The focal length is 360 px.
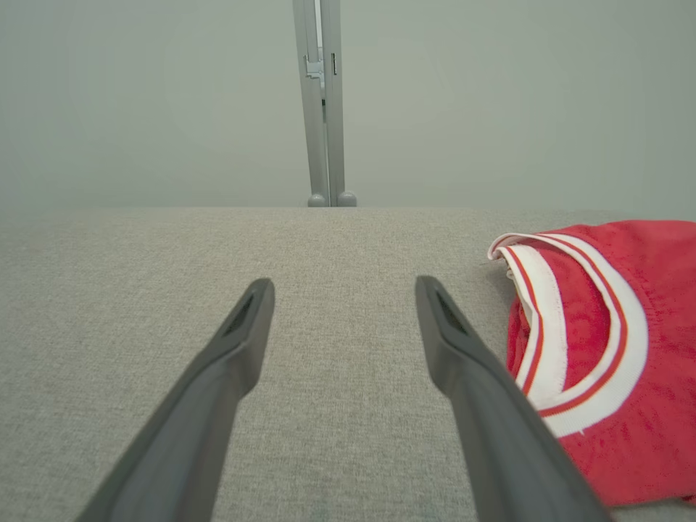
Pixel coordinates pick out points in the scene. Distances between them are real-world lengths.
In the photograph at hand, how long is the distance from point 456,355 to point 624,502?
145 millimetres

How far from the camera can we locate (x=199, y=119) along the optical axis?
0.62 metres

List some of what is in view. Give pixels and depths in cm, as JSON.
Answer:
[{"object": "garment", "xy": [658, 348], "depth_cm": 18.4}]

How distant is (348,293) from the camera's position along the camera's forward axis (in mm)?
274

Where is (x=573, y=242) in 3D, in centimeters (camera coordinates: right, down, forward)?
(15.0, -1.2, 24.2)

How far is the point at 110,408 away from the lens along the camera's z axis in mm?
200

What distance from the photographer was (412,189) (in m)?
0.71

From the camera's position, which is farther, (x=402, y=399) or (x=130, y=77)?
(x=130, y=77)

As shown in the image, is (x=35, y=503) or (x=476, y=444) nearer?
(x=476, y=444)

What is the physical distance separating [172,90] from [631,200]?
880 millimetres

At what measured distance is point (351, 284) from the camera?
0.928 feet

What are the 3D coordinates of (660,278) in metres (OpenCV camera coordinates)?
(0.178, 0.010, 0.206)

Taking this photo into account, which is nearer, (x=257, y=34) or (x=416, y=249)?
(x=416, y=249)

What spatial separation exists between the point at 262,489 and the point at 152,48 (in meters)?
0.66

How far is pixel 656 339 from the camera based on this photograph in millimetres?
187

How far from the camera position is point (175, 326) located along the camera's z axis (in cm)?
25.0

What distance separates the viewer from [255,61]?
0.57 meters

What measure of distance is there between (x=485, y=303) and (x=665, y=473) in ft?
0.43
